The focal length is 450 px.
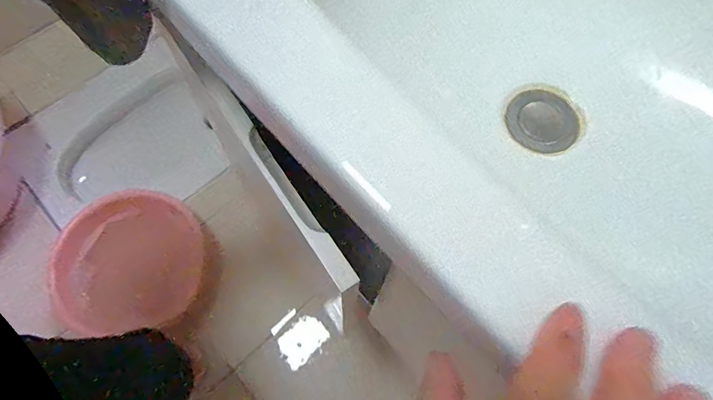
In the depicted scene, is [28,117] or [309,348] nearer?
[309,348]

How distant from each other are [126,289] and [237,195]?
0.298 metres

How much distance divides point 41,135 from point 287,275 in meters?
0.693

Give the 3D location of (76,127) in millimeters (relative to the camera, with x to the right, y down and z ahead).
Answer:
(-691, -179, 1101)

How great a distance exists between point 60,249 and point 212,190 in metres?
0.316

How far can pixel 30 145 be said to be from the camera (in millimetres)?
1058

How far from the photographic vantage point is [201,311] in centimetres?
94.5

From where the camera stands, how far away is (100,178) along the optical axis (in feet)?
3.598

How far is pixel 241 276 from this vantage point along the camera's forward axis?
3.155ft

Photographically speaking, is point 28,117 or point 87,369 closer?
point 87,369

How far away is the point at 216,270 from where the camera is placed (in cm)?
96.5

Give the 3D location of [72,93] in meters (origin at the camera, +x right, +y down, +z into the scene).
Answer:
(-0.714, -0.269, 1.124)

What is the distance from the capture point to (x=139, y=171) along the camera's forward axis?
1130mm

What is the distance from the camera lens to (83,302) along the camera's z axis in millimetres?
903

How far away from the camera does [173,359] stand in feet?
1.982

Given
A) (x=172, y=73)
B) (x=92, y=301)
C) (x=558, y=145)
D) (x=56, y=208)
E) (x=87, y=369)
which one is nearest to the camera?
(x=558, y=145)

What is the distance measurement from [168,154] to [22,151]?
31.3cm

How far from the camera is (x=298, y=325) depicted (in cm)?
94.4

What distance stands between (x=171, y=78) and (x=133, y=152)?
0.216m

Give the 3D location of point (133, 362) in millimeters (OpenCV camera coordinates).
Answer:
(-289, 211, 578)

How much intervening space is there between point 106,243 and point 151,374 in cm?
44.8

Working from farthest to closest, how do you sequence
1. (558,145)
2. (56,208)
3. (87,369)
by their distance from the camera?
(56,208), (87,369), (558,145)

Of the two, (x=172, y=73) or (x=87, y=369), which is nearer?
(x=87, y=369)
